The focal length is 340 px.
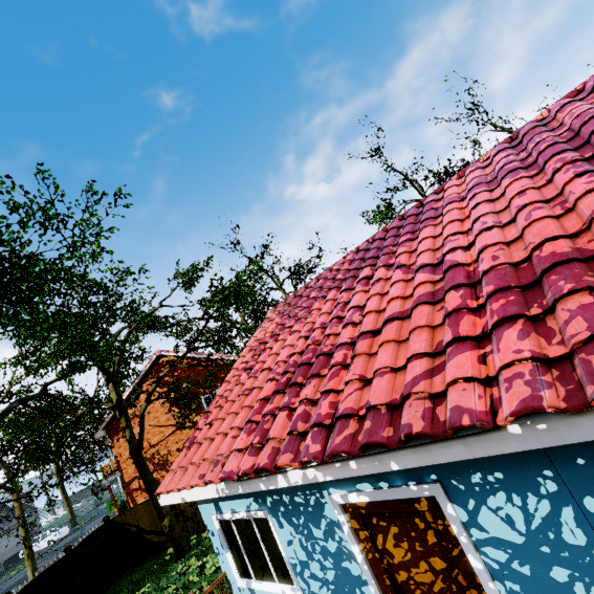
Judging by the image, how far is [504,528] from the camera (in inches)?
136

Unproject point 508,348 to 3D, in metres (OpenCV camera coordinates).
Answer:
(1.86, 0.45, 3.03)

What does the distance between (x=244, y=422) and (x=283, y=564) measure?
239 cm

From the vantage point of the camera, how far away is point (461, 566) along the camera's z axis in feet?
12.5

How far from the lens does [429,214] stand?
6.90 m

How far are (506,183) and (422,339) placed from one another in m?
3.11

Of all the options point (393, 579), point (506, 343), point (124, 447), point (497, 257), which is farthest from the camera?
point (124, 447)

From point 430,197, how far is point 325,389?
530cm

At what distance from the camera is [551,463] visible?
312 cm

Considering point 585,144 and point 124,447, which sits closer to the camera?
point 585,144

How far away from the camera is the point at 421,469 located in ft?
12.9

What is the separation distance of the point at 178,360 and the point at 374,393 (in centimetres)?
1324

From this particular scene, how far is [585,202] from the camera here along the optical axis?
145 inches

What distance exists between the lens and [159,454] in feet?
71.3

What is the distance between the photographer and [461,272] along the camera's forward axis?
177 inches

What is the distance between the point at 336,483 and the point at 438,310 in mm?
2769

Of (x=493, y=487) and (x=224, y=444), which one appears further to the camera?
(x=224, y=444)

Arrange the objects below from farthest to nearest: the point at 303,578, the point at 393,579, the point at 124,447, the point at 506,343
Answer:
the point at 124,447 > the point at 303,578 > the point at 393,579 > the point at 506,343

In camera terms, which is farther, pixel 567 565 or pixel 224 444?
pixel 224 444

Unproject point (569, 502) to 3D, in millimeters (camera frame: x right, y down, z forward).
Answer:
(2392, 1808, 3081)

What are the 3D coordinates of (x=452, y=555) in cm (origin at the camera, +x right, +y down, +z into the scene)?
(172, 289, 387)

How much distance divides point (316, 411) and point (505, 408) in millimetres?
2477

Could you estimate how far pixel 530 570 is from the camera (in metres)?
3.37
